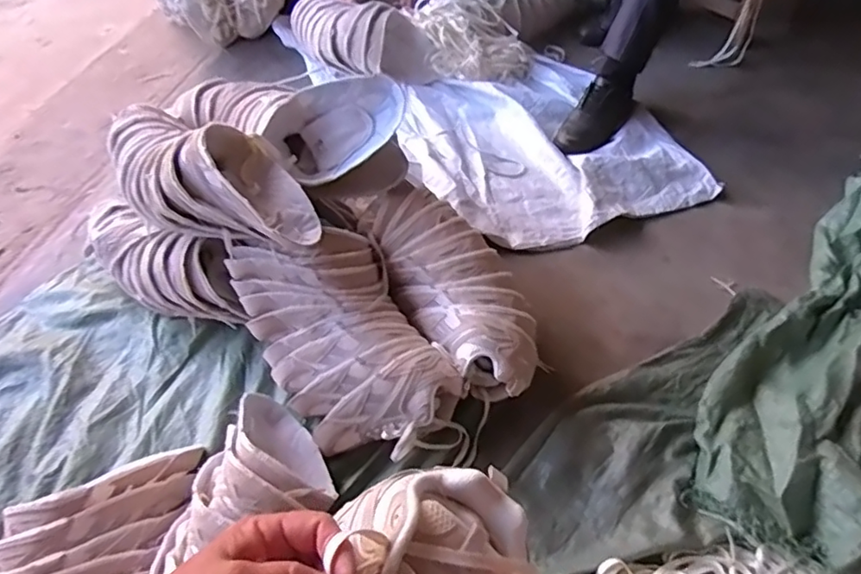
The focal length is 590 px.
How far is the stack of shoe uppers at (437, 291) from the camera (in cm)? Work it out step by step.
Edges: (376, 196), (529, 386)
Actual size: about 38.4 cm
Apparent size = sqrt((529 - 376)^2 + (386 - 196)^2) = 244 px
Depth = focal length * actual size / apparent size = 590 * 38.4 / 244 = 92.9 cm
